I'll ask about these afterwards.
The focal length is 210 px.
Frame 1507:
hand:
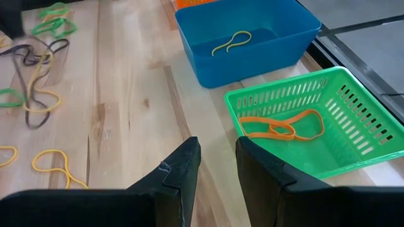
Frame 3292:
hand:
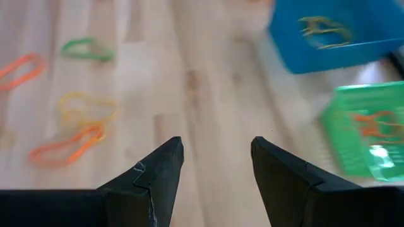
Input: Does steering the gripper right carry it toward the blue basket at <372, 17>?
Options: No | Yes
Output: Yes
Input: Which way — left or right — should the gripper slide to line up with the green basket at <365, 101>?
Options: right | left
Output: right
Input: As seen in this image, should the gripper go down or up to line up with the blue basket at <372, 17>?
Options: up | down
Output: up
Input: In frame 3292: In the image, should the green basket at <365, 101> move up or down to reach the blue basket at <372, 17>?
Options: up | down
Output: up
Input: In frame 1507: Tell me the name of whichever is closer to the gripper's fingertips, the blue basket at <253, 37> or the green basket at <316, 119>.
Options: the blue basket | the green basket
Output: the green basket
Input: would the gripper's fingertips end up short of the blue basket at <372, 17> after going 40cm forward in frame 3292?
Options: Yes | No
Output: No
